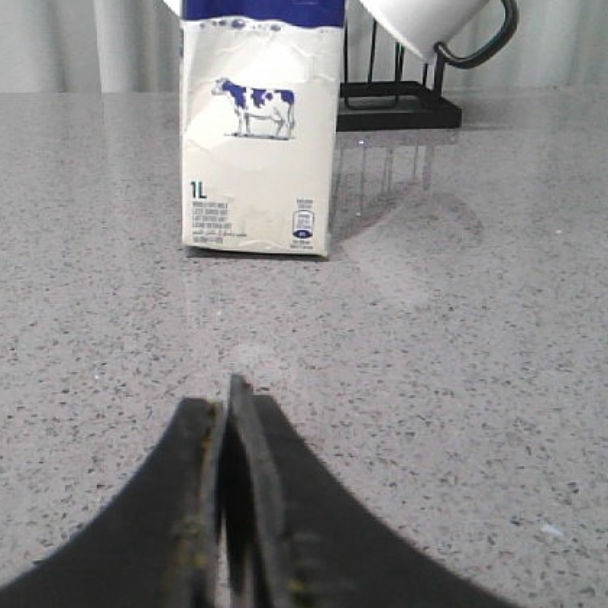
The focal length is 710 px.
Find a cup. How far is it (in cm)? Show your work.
Position in the image: (423, 3)
Edges: (374, 15), (517, 15)
Size in the image = 517 - 374 = 143 px
Real size ≈ 10.1 cm
Depth = focal length × real size / size in the image = 710 × 10.1 / 143 = 50.1 cm
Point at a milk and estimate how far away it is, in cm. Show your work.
Position in the image: (259, 22)
Edges: (181, 104), (334, 110)
Size in the image = √((334 - 181)² + (110 - 104)²) = 153 px
Real size ≈ 7.1 cm
Depth = focal length × real size / size in the image = 710 × 7.1 / 153 = 32.9 cm
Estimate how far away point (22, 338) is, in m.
0.295
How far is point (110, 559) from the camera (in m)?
0.069
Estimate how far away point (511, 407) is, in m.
0.246
